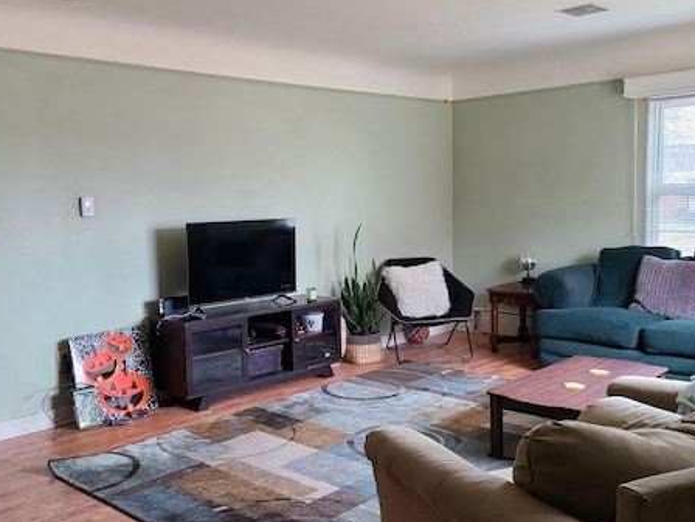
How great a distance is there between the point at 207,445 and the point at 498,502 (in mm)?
2568

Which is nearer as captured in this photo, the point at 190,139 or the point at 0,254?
the point at 0,254

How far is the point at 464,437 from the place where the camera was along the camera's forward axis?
381 centimetres

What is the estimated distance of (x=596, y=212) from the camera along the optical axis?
585cm

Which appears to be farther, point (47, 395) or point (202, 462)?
point (47, 395)

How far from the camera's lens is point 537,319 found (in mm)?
5249

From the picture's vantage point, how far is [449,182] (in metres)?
6.83

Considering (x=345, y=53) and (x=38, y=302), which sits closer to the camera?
(x=38, y=302)

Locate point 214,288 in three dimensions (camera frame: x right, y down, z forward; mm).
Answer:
(-883, 181, 4696)

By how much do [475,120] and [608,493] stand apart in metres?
5.48

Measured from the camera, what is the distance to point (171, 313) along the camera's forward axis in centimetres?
459

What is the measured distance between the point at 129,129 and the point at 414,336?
3.08 meters

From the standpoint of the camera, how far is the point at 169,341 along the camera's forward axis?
448 centimetres

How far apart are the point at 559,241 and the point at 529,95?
4.28 ft

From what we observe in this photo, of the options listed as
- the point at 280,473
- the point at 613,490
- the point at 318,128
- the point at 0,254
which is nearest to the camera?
the point at 613,490

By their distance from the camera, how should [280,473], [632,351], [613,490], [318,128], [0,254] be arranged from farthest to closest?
1. [318,128]
2. [632,351]
3. [0,254]
4. [280,473]
5. [613,490]

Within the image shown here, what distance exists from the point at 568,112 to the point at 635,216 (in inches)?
41.2

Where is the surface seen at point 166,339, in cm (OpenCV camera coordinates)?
(-115, 50, 451)

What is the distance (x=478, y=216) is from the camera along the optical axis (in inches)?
262

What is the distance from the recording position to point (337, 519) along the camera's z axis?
2893 millimetres

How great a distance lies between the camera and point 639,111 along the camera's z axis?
5.54 m

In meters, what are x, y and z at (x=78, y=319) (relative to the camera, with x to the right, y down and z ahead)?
(-1.66, 0.36, 4.35)

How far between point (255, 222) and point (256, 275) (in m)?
0.37
